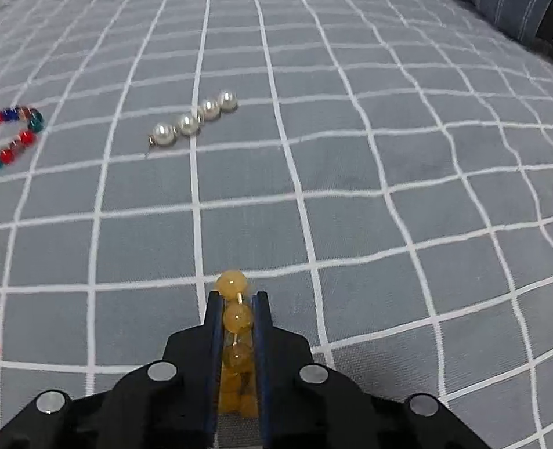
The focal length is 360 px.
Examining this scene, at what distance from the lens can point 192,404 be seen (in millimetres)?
64

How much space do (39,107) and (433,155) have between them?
0.865ft

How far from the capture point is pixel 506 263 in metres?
0.156

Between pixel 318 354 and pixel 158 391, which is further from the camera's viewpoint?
pixel 318 354

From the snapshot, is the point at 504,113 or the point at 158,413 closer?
the point at 158,413

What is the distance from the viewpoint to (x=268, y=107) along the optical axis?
207mm

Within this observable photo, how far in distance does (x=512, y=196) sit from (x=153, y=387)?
0.667 ft

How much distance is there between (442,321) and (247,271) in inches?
3.54

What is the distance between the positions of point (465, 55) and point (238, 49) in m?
0.197

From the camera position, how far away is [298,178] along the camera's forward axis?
0.586 feet

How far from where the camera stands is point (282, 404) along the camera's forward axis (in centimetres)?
6.7

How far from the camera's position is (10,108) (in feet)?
0.654

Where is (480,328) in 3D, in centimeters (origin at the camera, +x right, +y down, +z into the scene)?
(9.5, 4.8, 14.0)

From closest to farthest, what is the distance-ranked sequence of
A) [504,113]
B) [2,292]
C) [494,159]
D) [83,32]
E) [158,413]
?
[158,413] < [2,292] < [494,159] < [504,113] < [83,32]

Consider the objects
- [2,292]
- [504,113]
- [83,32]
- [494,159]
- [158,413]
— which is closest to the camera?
[158,413]

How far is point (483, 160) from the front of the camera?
18.8 centimetres

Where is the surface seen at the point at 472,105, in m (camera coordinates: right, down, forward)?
(0.138, -0.081, 0.213)

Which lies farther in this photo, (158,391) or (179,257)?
(179,257)

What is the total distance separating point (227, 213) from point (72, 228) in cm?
7.8

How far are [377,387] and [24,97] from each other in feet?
0.984

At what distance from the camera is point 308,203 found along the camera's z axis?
6.77 inches

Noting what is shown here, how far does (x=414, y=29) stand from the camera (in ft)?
0.942

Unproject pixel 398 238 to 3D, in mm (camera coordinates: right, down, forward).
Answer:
(58, 7, 164)
